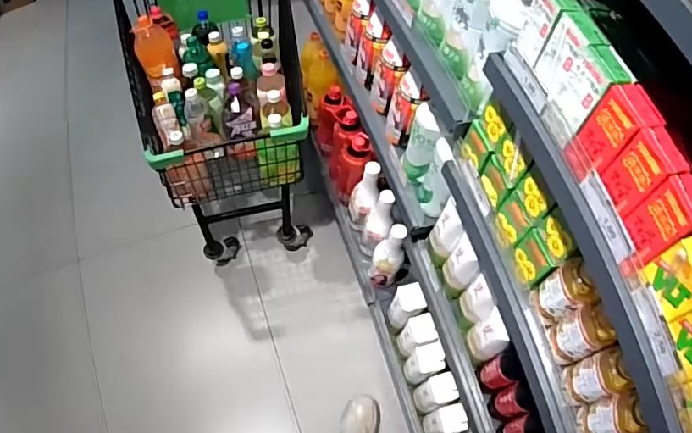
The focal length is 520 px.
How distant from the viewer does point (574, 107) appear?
1.845 feet

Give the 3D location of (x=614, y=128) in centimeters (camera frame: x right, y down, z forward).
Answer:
(28.7, -10.7, 50.8)

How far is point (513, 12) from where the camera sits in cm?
65.4

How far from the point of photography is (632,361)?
1.685 feet

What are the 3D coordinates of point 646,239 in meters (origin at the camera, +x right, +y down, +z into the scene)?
(0.319, 0.010, 0.490)

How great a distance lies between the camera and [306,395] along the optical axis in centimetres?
147.8

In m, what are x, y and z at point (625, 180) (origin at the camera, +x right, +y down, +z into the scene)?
(0.302, -0.051, 0.512)

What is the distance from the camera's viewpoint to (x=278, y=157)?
1.185 m

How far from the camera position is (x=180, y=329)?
155.3 cm

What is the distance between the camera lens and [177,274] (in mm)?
1689

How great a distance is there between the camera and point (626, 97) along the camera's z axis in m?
0.487

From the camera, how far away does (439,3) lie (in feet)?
2.750

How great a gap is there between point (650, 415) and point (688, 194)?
247 millimetres
